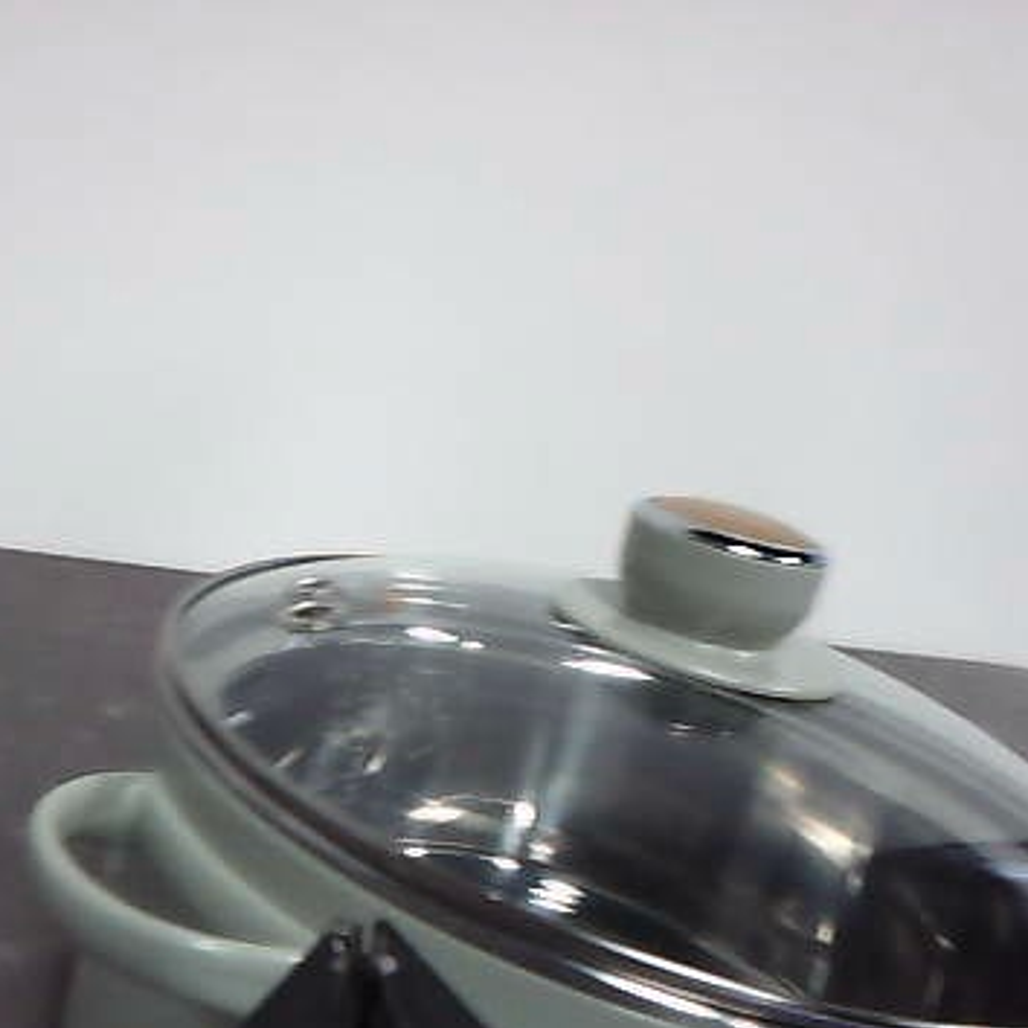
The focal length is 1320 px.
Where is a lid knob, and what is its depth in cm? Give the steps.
Location: (718, 573)
Edge pixels: (622, 545), (811, 600)
Apparent span = √((811 − 622)² + (600 − 545)²) = 197 px
Real span ≈ 4.4 cm
Distance = focal length × real span / apparent span = 1320 × 4.4 / 197 = 29.5 cm
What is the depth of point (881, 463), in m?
1.004
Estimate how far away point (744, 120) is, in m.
0.841
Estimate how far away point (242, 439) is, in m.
0.818
